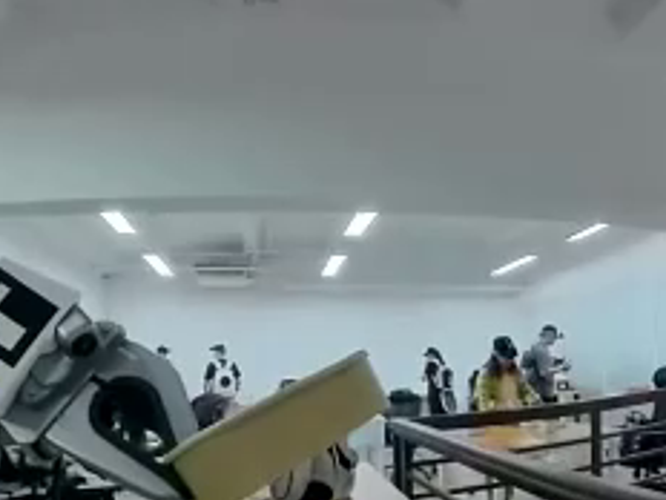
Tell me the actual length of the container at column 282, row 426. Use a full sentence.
The longest visible dimension of the container at column 282, row 426 is 14.5 cm.
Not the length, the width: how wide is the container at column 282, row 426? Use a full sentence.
Measured across, the container at column 282, row 426 comes to 4.9 cm.
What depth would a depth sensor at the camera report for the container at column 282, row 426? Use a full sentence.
Relative to the camera, the container at column 282, row 426 sits at a depth of 26.8 cm.
